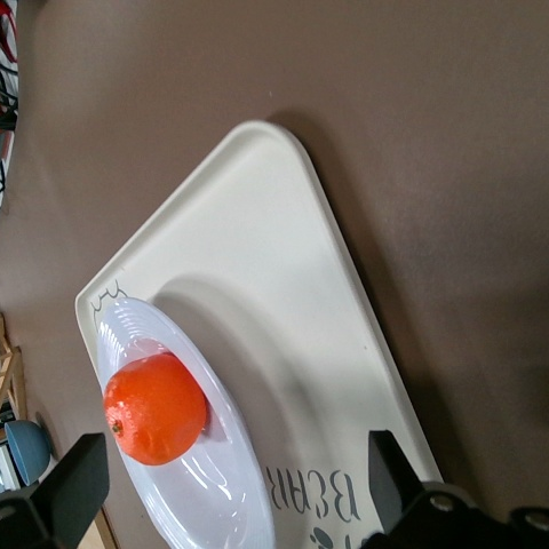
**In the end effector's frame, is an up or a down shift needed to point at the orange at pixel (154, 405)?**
Shift down.

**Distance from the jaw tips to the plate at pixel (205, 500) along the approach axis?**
188 millimeters or so.

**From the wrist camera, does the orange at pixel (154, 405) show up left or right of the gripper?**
From what I can see, left.

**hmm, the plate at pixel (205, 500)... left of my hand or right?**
My answer: left.

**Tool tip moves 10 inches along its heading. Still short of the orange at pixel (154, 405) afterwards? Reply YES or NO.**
NO

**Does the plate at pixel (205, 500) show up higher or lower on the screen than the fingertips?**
The plate at pixel (205, 500) is lower in the picture.

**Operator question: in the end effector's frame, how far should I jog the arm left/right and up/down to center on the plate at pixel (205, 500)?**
Shift 40 millimeters left and 150 millimeters down.

